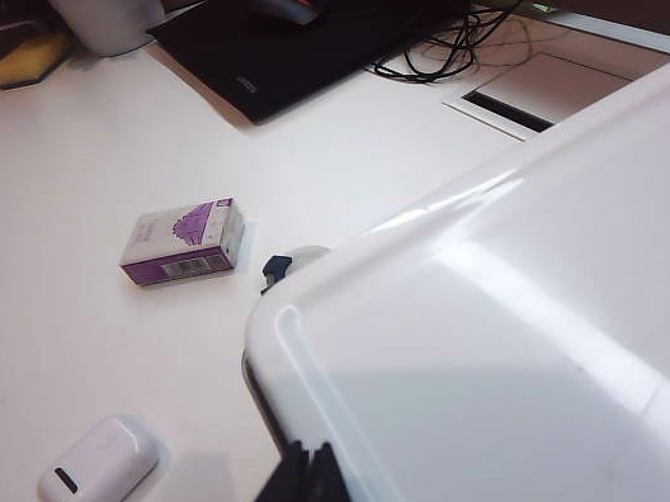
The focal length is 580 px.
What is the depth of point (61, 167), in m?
0.596
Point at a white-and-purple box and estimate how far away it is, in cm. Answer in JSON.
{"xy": [182, 242], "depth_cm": 40.2}
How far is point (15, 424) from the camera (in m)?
0.352
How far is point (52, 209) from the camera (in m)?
0.537
